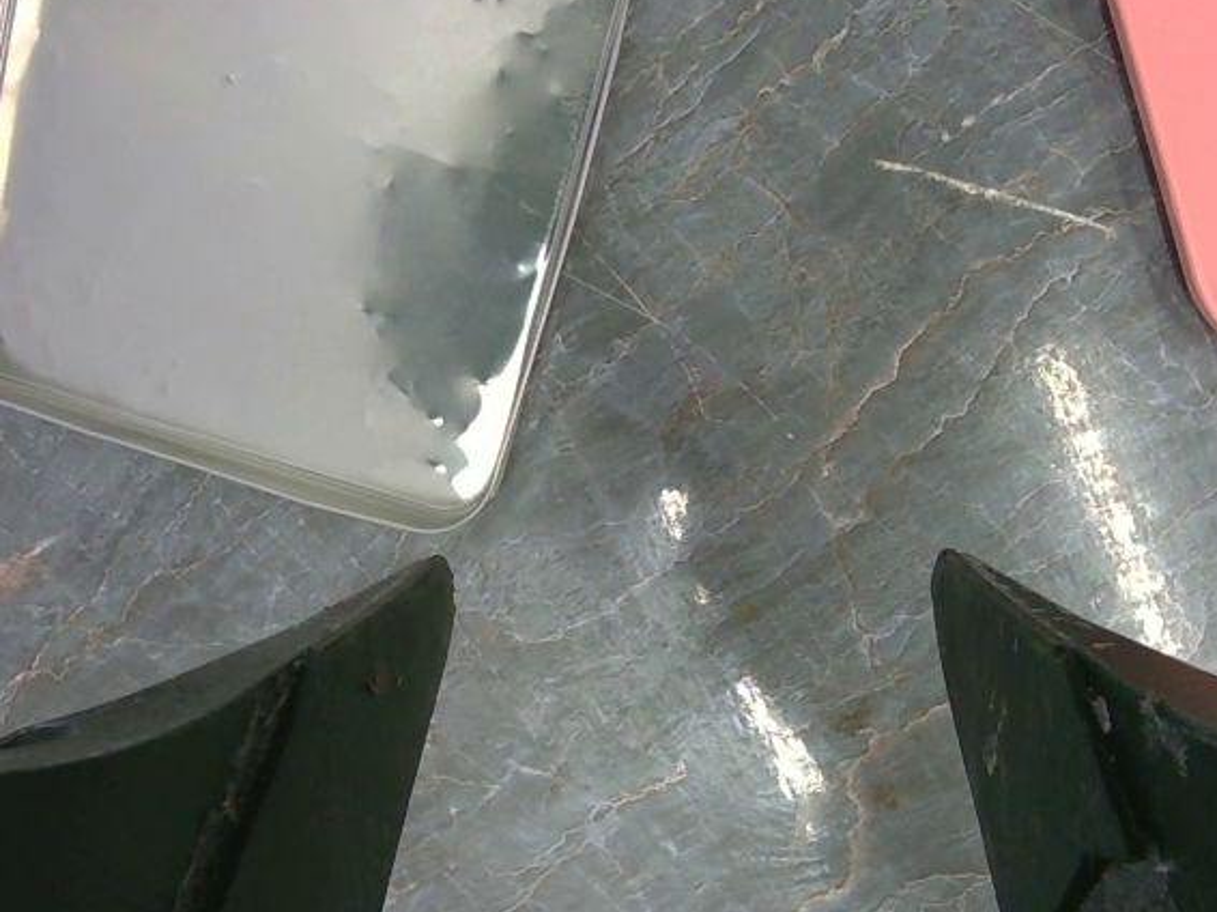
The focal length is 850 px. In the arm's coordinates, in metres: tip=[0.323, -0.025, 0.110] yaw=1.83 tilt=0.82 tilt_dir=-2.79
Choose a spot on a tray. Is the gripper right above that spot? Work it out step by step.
Tray: at (293, 171)
Where the gripper would land: (729, 511)
Gap right in the picture ~ -0.126 m
Gap up in the picture ~ 0.101 m
Picture right, in the arm's axes = (cos(yaw), sin(yaw)) = (cos(1.83), sin(1.83)) = (-0.256, 0.967)
Picture up, in the arm's axes = (-sin(yaw), cos(yaw)) = (-0.967, -0.256)
Move = gap right * picture right + gap up * picture up = -0.126 * (-0.256, 0.967) + 0.101 * (-0.967, -0.256) = (-0.065, -0.148) m
New position = tip + move = (0.323, -0.025) + (-0.065, -0.148) = (0.258, -0.173) m
Distance to move = sqrt((-0.065)**2 + (-0.148)**2) = 0.162 m
Lined up (within 0.02 m)? 0.162 >= 0.02, so no
